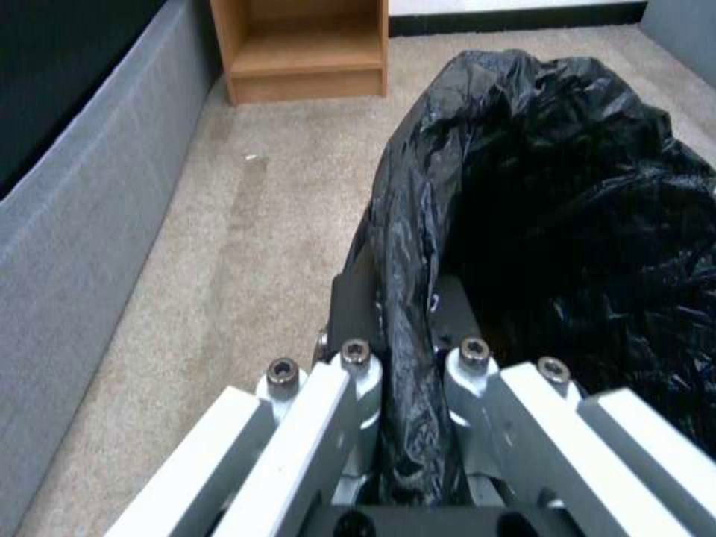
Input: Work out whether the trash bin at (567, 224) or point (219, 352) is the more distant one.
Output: point (219, 352)
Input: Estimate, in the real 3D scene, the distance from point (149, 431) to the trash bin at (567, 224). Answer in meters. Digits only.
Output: 0.478
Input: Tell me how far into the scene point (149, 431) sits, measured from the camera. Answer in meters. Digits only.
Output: 0.443
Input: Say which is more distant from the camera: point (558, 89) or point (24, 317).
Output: point (24, 317)
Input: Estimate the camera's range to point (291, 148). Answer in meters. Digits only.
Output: 0.799
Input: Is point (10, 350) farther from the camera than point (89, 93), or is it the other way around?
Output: point (89, 93)
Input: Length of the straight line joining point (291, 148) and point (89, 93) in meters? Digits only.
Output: 0.366
